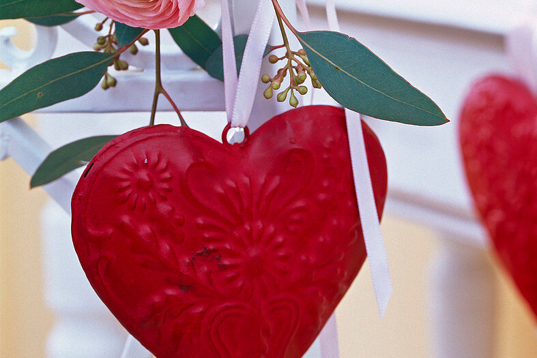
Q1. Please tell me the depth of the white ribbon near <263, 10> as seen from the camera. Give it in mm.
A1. I'd say 553 millimetres.

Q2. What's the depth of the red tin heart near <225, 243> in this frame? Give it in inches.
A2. Approximately 22.0 inches.

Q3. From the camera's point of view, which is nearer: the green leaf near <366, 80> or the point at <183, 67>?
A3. Should be the green leaf near <366, 80>.

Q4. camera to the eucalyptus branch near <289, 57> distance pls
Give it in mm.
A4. About 524 millimetres from the camera.

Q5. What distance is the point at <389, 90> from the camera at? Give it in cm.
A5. Maybe 53.2 centimetres.

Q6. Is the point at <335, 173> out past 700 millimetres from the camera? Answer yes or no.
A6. No

